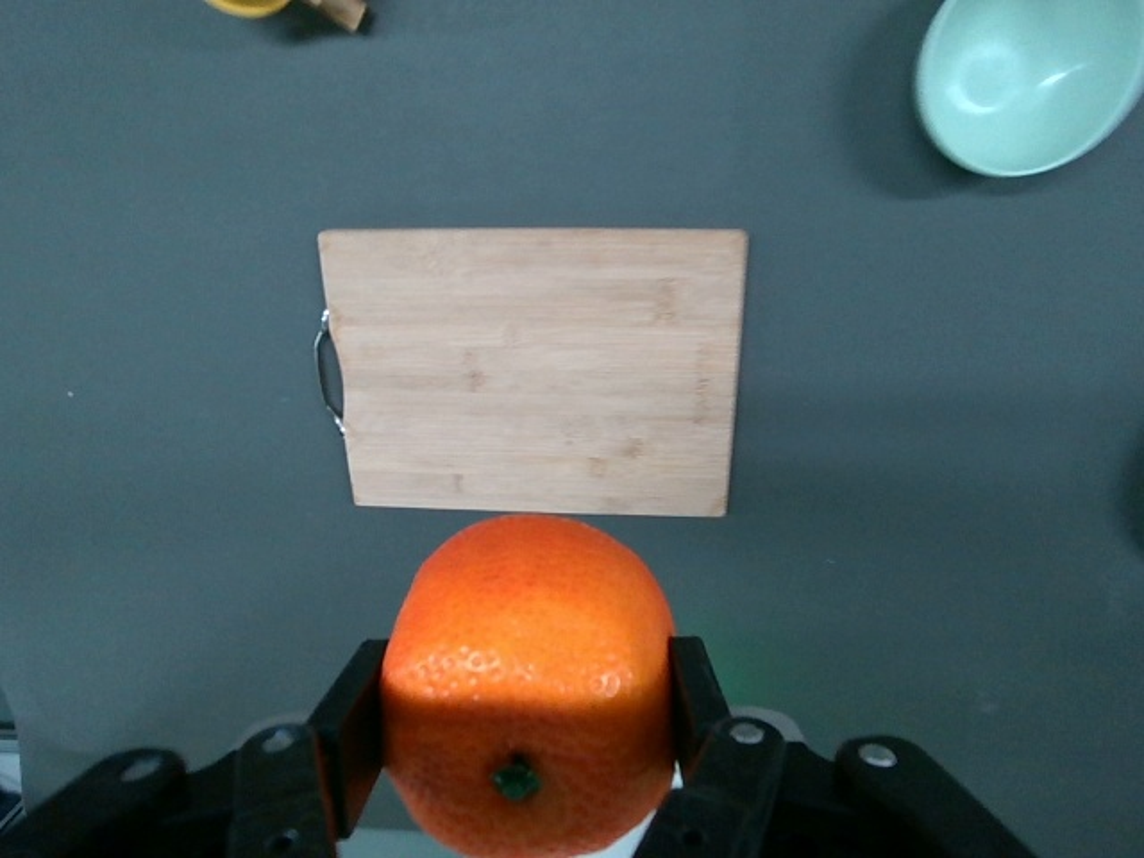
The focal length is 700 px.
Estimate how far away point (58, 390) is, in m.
0.615
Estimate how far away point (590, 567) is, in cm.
14.8
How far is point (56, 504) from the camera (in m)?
0.659
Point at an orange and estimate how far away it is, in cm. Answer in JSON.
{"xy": [526, 678], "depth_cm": 12.8}
